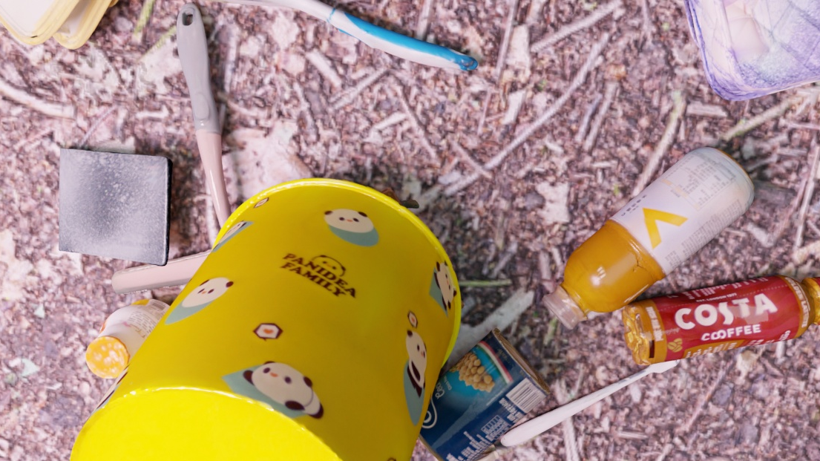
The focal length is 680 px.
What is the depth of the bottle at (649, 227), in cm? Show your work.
Opposite edges: (554, 316), (738, 164)
Actual span ≈ 20.4 cm
Span in the image = √((738 − 554)² + (316 − 164)²) = 239 px
Distance = focal length × actual span ÷ span in the image = 680 × 20.4 ÷ 239 = 58.0 cm
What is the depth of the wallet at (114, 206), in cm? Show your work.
Opposite edges: (114, 152), (114, 258)
Actual span ≈ 9.6 cm
Span in the image = 258 − 152 = 106 px
Distance = focal length × actual span ÷ span in the image = 680 × 9.6 ÷ 106 = 61.6 cm
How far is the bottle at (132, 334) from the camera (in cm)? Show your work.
Opposite edges: (152, 298), (96, 376)
Actual span ≈ 8.4 cm
Span in the image = √((152 − 96)² + (376 − 298)²) = 96 px
Distance = focal length × actual span ÷ span in the image = 680 × 8.4 ÷ 96 = 59.5 cm
